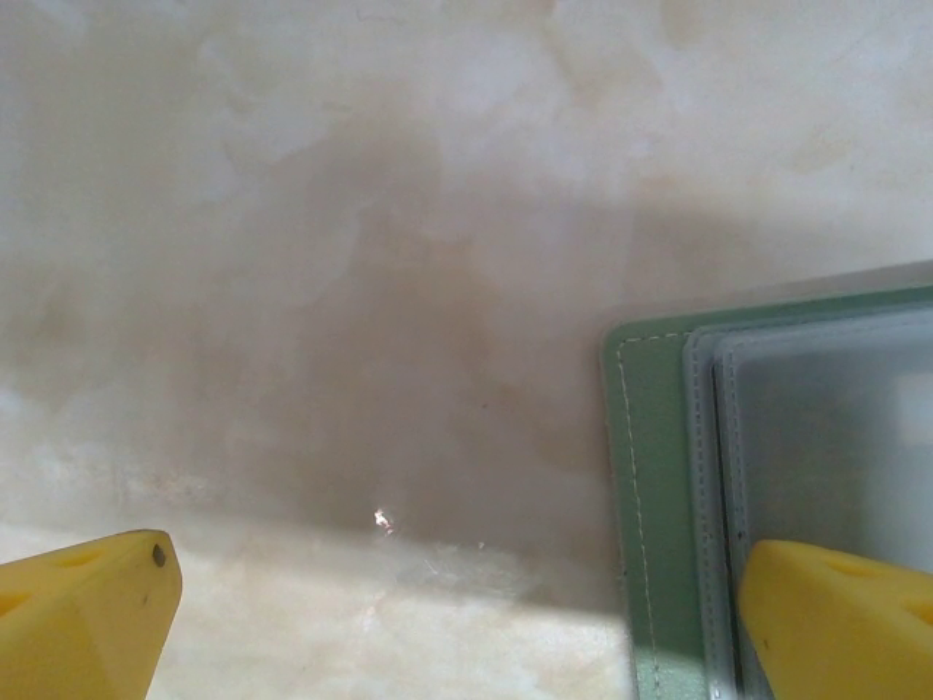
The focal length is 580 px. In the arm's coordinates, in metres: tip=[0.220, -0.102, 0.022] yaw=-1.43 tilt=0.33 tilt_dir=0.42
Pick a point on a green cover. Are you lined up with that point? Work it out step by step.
Green cover: at (643, 365)
Spot straight below the gripper: (469, 526)
Error right in the picture ≈ 0.031 m
Error up in the picture ≈ 0.031 m
Picture right, in the arm's axes = (cos(yaw), sin(yaw)) = (cos(-1.43), sin(-1.43)) = (0.140, -0.990)
Picture up, in the arm's axes = (-sin(yaw), cos(yaw)) = (0.990, 0.140)
Move = error right * picture right + error up * picture up = 0.031 * (0.140, -0.990) + 0.031 * (0.990, 0.140) = (0.035, -0.026) m
Target = tip + move = (0.220, -0.102) + (0.035, -0.026) = (0.255, -0.128) m
Length of the move = sqrt(0.035^2 + (-0.026)^2) = 0.044 m
Lined up (within 0.02 m)? 0.044 >= 0.02, so no
